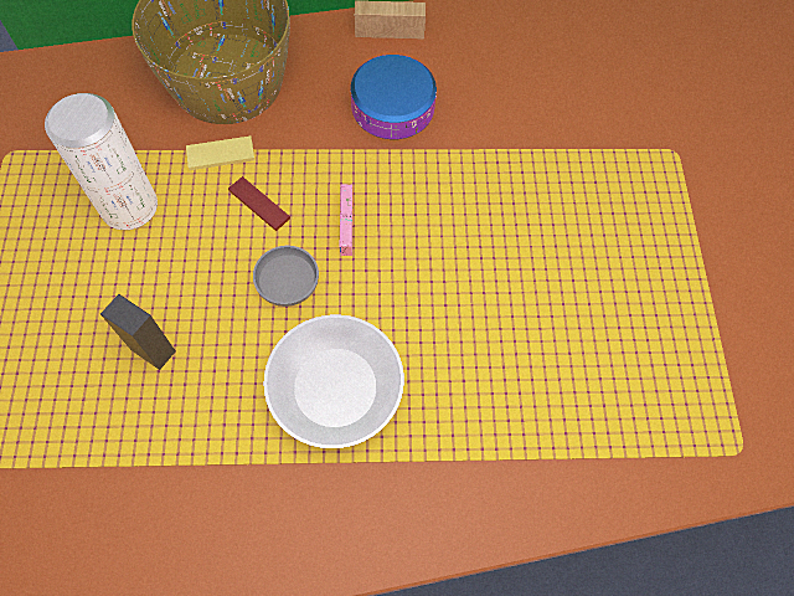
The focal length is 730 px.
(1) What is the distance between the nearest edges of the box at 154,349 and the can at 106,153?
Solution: 0.104 metres
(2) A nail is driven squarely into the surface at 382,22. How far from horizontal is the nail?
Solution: 0°
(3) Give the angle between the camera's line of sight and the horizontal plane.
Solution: 65°
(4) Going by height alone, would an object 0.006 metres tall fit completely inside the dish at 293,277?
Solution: yes
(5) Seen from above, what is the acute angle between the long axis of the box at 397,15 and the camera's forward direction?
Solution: 87°
